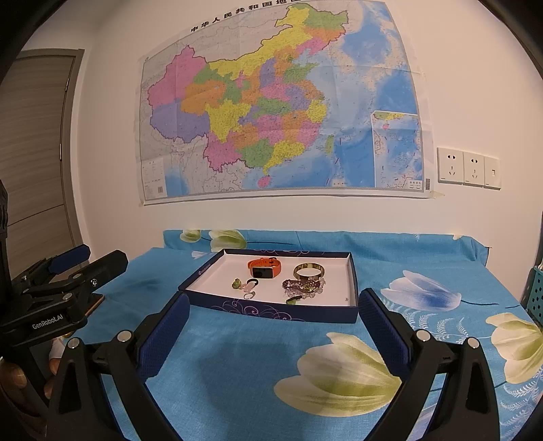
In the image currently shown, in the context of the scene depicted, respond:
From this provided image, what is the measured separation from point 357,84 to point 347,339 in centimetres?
52.8

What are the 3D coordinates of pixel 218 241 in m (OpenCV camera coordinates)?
(-0.160, 0.019, 0.598)

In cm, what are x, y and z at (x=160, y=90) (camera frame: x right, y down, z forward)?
(-39.7, -51.1, 52.5)

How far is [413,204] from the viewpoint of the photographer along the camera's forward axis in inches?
16.87

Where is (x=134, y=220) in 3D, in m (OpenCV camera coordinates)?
(-0.585, -0.061, 0.740)

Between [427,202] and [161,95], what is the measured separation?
2.912 ft

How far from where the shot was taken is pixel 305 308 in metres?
0.27

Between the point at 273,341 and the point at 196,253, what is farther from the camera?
the point at 196,253

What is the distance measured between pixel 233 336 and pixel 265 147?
17.11 inches

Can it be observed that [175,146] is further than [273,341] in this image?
Yes

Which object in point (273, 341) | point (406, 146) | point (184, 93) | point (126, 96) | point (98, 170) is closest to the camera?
point (273, 341)

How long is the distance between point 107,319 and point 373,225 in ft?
2.04

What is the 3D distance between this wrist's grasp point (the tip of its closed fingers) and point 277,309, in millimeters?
172

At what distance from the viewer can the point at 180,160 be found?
585 millimetres

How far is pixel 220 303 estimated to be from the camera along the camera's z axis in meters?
0.31

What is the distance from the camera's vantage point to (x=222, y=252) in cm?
49.5

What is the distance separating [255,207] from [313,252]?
21.0cm

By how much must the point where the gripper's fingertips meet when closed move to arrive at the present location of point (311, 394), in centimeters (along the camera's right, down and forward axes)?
(3.8, 12.9, 3.8)

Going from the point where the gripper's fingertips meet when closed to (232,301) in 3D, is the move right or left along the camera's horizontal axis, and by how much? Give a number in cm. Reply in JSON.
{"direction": "left", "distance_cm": 6.2}

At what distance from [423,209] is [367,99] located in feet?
1.00

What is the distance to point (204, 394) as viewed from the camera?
17.0 centimetres

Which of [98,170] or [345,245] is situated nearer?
[345,245]

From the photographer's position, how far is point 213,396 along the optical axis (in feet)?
0.55

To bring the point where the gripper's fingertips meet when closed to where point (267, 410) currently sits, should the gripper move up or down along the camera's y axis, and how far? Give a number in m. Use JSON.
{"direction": "down", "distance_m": 0.139}

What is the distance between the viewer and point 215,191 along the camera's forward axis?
581 millimetres

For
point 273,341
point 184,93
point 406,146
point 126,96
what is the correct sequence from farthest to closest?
point 126,96 > point 184,93 > point 406,146 > point 273,341

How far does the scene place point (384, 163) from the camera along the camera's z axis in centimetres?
42.4
